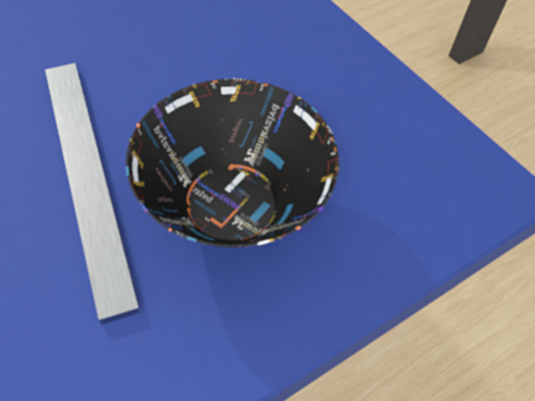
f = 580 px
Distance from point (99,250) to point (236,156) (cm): 10 cm
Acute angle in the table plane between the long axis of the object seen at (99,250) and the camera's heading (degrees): 25 degrees
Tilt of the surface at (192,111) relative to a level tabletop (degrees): 59 degrees
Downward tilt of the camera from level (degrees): 56 degrees
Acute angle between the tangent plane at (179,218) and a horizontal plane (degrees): 56 degrees
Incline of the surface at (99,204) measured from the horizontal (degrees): 0 degrees
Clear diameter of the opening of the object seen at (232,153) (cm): 11 cm
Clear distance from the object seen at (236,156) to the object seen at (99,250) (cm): 3 cm
